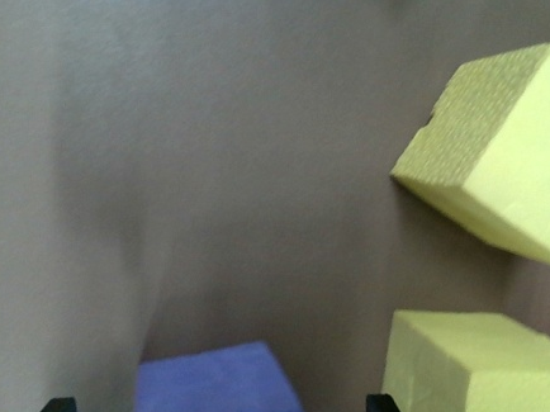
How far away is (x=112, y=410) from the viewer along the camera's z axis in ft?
0.695

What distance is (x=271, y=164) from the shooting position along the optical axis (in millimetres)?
211

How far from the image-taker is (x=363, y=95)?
0.710 feet

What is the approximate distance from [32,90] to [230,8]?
3.34 inches

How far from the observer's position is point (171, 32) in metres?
0.197

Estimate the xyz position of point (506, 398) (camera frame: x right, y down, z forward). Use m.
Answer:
(0.084, 0.070, 0.179)

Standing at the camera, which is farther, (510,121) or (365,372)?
(365,372)

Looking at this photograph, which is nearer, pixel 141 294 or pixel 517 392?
pixel 517 392

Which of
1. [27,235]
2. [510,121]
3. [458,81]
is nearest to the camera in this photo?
[510,121]

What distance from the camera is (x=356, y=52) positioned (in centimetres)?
21.4

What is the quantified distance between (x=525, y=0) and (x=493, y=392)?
0.170m

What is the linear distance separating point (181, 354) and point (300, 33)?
0.147 meters

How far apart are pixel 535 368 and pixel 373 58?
139 millimetres

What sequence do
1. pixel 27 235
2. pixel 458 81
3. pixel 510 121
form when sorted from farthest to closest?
pixel 458 81 → pixel 27 235 → pixel 510 121

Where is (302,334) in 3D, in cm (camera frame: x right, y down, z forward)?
(1.2, 5.8, 22.2)

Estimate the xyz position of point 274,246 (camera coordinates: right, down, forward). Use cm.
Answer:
(0.0, 1.8, 21.4)

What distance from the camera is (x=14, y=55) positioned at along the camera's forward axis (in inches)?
7.33

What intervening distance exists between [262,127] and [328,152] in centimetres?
3.1

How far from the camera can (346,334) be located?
226mm

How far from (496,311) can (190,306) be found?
148 mm

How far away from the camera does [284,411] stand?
6.48 inches

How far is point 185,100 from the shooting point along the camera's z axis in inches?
7.92

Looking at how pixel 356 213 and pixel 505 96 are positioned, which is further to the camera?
pixel 356 213
